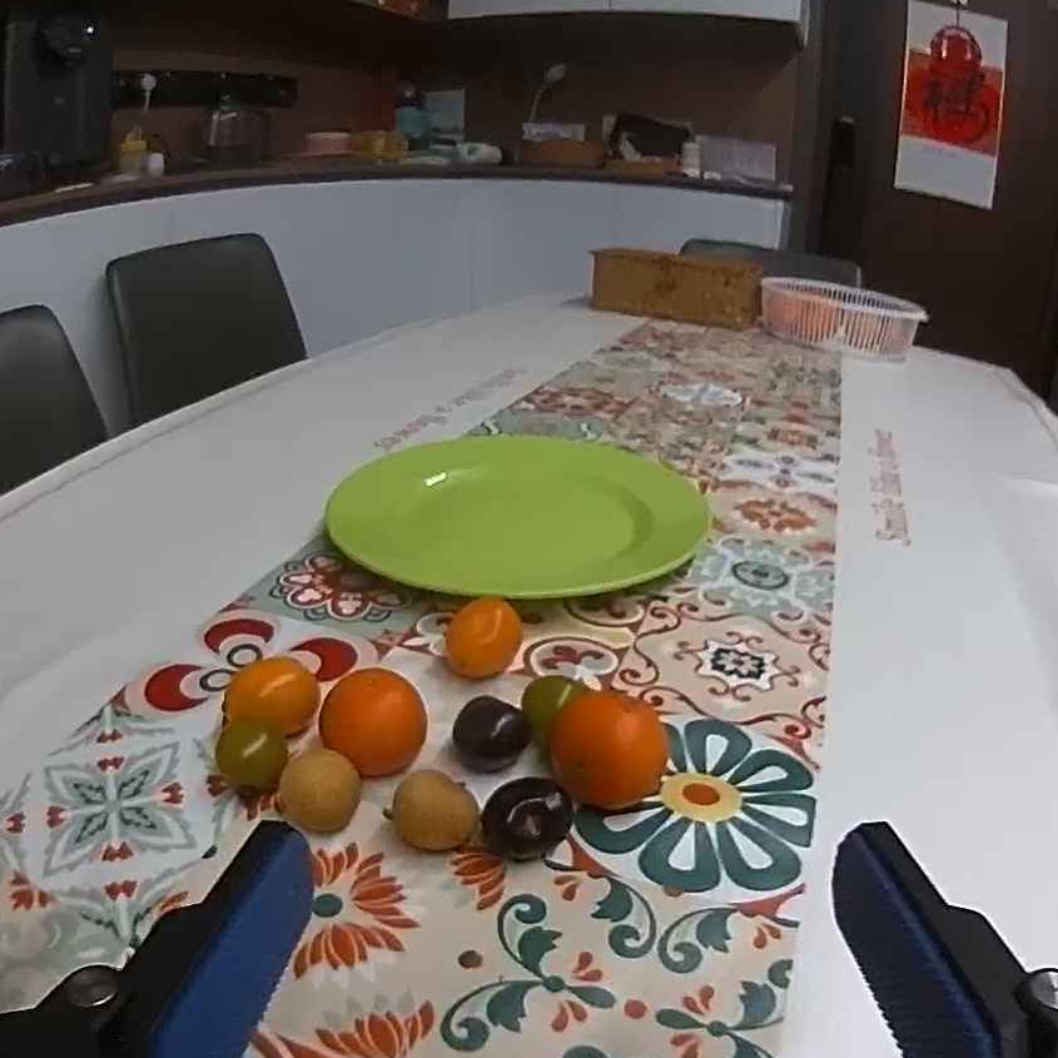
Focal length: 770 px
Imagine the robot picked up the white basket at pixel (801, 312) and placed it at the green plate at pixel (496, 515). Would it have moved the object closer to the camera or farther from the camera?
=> closer
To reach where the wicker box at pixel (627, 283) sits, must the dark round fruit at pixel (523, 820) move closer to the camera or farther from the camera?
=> farther
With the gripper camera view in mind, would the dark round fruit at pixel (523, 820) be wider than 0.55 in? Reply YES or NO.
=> YES
